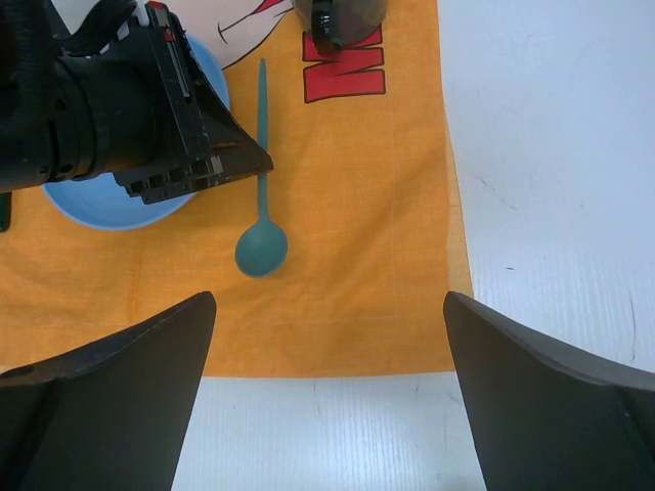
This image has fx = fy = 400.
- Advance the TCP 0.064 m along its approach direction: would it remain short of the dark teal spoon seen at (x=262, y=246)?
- yes
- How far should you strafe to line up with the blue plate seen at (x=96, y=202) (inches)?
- left by 8.6 in
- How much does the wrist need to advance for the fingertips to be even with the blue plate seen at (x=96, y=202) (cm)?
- about 19.3 cm
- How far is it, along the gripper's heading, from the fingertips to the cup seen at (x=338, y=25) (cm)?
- about 25.6 cm
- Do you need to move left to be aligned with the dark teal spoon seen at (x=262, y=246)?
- yes
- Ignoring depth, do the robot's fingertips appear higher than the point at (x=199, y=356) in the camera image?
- yes
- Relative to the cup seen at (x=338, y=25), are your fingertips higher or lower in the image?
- lower
